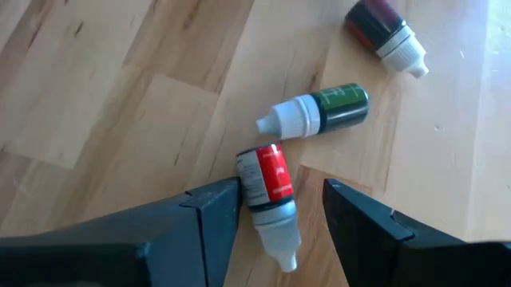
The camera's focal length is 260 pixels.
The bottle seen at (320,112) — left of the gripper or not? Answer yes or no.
no
